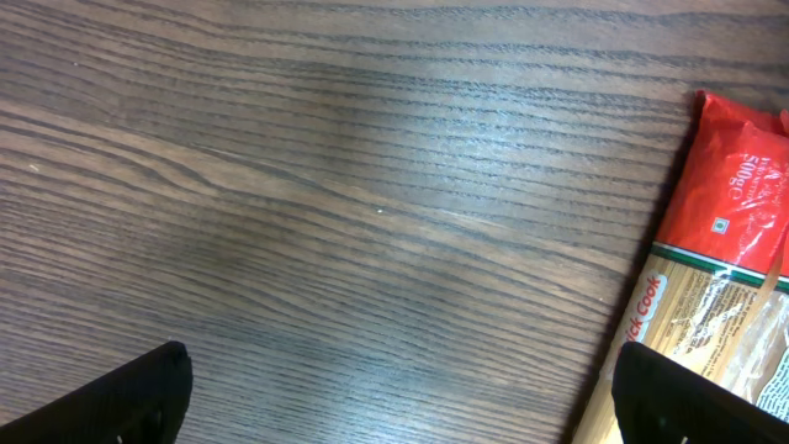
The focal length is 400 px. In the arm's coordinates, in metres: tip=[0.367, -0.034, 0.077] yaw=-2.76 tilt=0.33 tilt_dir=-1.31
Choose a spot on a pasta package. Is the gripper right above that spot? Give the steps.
Pasta package: pixel (713, 281)
Going straight down, the gripper lands at: (386, 273)
Offset right in the picture ≈ 0.135 m
Offset up in the picture ≈ 0.002 m
Picture right, in the arm's axes = (cos(yaw), sin(yaw)) = (cos(-2.76), sin(-2.76)) = (-0.928, -0.372)
Picture up, in the arm's axes = (-sin(yaw), cos(yaw)) = (0.372, -0.928)
Move = offset right * picture right + offset up * picture up = 0.135 * (-0.928, -0.372) + 0.002 * (0.372, -0.928) = (-0.125, -0.052) m
Target = tip + move = (0.367, -0.034) + (-0.125, -0.052) = (0.242, -0.086) m
Length of the move = sqrt((-0.125)^2 + (-0.052)^2) = 0.135 m
Lined up (within 0.02 m)? 0.135 >= 0.02, so no
